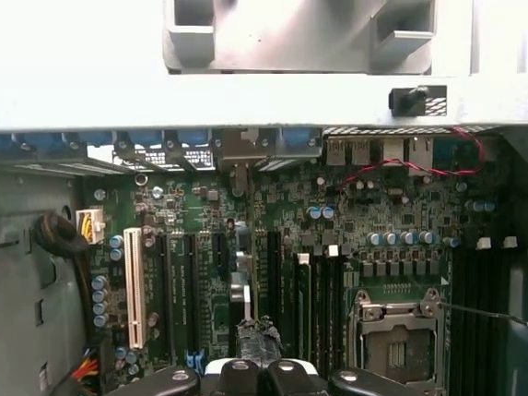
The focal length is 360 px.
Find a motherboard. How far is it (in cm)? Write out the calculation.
Position in the image: (333, 246)
Opposite edges: (91, 258), (452, 267)
Size in the image = √((452 − 91)² + (267 − 258)²) = 361 px
Real size ≈ 27.4 cm
Distance = focal length × real size / size in the image = 360 × 27.4 / 361 = 27.3 cm
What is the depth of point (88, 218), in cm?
24.2
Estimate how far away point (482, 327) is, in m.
0.282
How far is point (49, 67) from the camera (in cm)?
26.8
